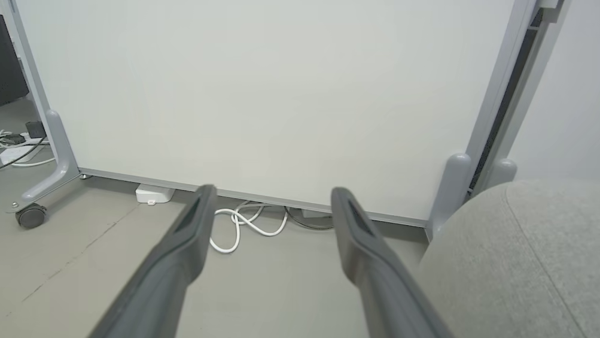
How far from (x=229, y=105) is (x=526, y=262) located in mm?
538

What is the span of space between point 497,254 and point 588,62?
432 millimetres

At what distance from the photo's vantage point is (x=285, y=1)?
49.8 cm

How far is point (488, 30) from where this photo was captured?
18.47 inches

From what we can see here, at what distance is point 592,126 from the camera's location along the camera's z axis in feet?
1.64

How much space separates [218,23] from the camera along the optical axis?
0.53m

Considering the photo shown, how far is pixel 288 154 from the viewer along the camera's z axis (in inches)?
24.91

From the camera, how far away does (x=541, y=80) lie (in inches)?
19.12

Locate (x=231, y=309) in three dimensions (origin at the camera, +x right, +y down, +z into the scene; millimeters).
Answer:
(-125, 256, 513)

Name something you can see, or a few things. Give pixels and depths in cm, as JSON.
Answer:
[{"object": "white panel", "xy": [268, 86], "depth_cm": 57.3}]

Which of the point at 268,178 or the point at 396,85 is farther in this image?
the point at 268,178

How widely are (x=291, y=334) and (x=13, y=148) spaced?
121.6 centimetres

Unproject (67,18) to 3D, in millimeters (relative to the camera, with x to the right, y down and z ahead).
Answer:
(-490, -320, 577)

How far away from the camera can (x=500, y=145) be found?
54.7 cm

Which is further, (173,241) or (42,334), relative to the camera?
(42,334)

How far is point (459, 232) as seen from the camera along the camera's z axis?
0.957 feet

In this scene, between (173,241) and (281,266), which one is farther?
(281,266)

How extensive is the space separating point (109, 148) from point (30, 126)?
671mm
